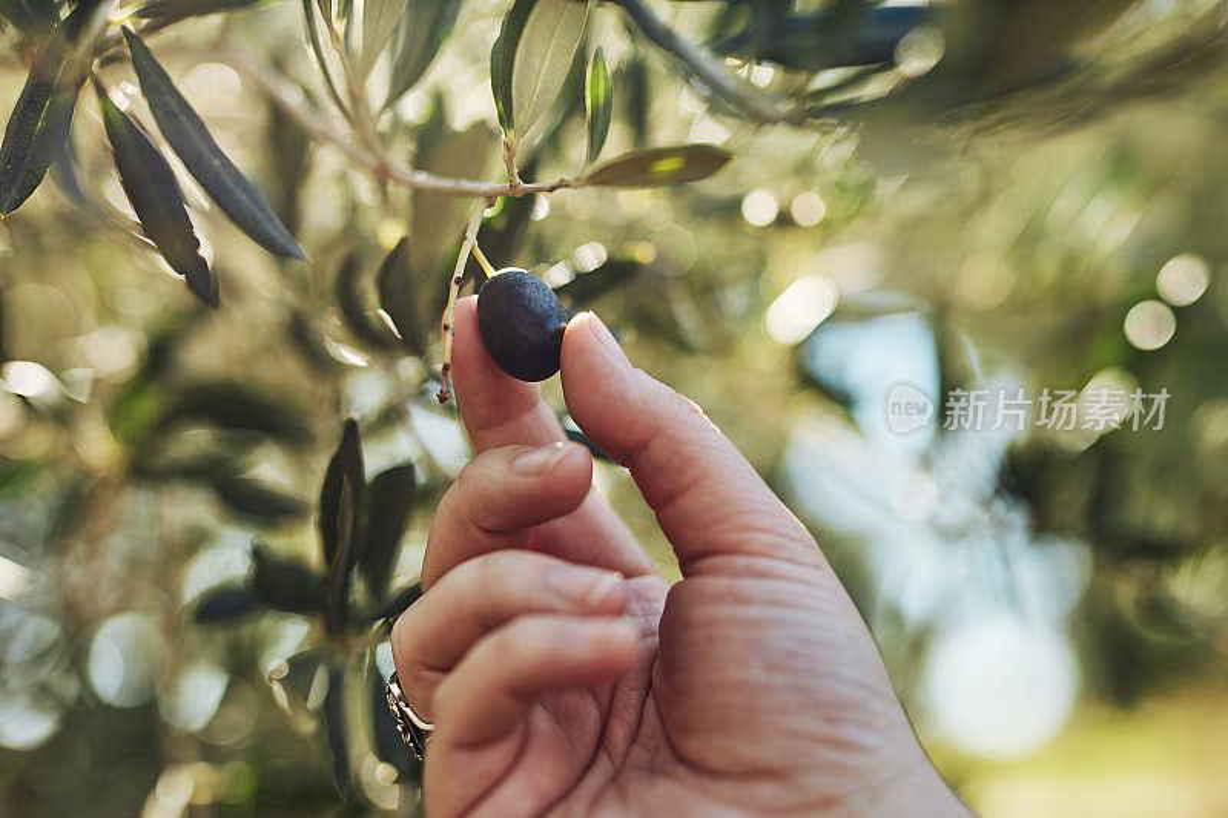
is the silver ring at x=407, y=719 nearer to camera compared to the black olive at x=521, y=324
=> No.
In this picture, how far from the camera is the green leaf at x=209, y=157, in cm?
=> Close to 20 cm.
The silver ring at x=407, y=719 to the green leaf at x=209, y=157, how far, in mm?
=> My estimate is 114 mm.
